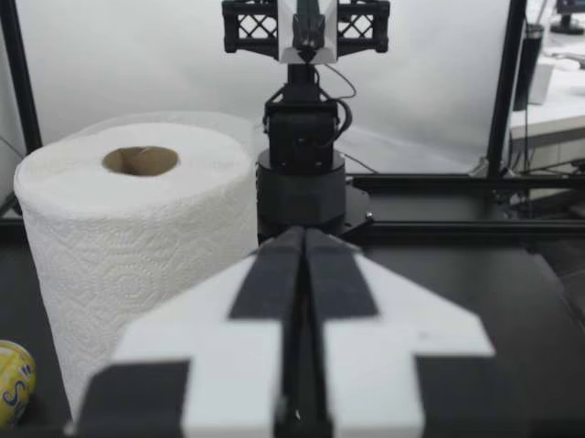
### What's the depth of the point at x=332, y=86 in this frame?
The depth is 835 millimetres.

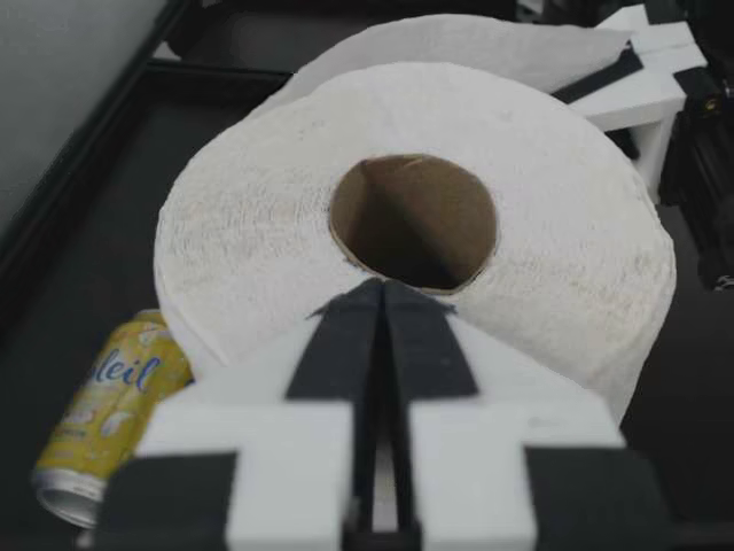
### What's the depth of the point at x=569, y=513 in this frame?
The depth is 56 millimetres.

